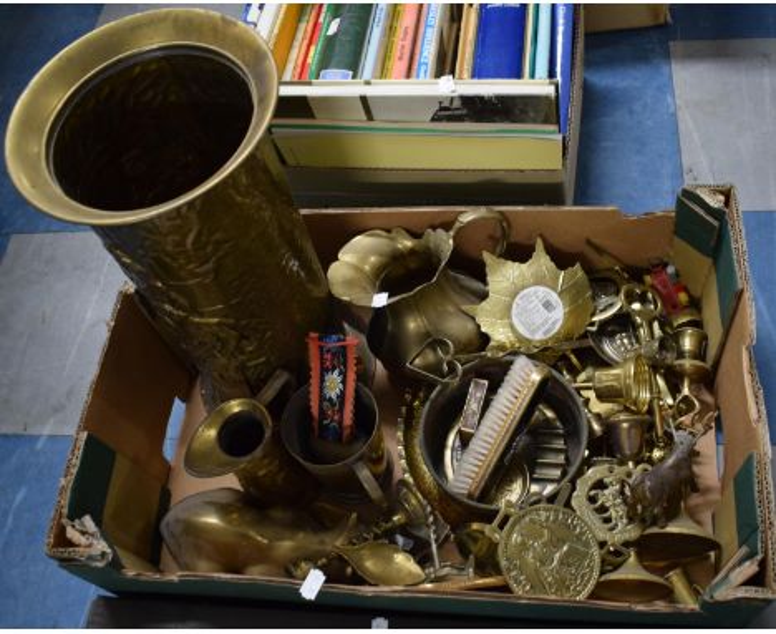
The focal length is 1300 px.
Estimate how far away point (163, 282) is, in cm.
103.3
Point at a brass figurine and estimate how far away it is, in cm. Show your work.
Pixel: (664, 483)
Edge pixels: (642, 520), (693, 434)
Apparent size = sqrt((693 - 642)^2 + (520 - 434)^2) = 100 px
Physical size: about 8.3 cm
Distance from the camera = focal length * physical size / apparent size = 1300 * 8.3 / 100 = 107.9 cm
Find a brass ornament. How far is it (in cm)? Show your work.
Pixel: (244, 535)
Edge pixels: (161, 530), (347, 538)
Apparent size = sqrt((347 - 161)^2 + (538 - 530)^2) = 186 px
Physical size: about 15.9 cm
Distance from the camera = focal length * physical size / apparent size = 1300 * 15.9 / 186 = 111.1 cm
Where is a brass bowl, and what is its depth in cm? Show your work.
Pixel: (446, 415)
Edge pixels: (410, 468), (581, 402)
Apparent size = sqrt((581 - 410)^2 + (468 - 402)^2) = 183 px
Physical size: about 16.3 cm
Distance from the camera = focal length * physical size / apparent size = 1300 * 16.3 / 183 = 115.8 cm
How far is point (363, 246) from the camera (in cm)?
120.2
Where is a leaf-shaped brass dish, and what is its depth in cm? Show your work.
Pixel: (533, 302)
Edge pixels: (473, 312), (591, 294)
Apparent size = sqrt((591 - 473)^2 + (312 - 294)^2) = 119 px
Physical size: about 11.0 cm
Distance from the camera = focal length * physical size / apparent size = 1300 * 11.0 / 119 = 120.2 cm
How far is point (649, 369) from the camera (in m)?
1.152
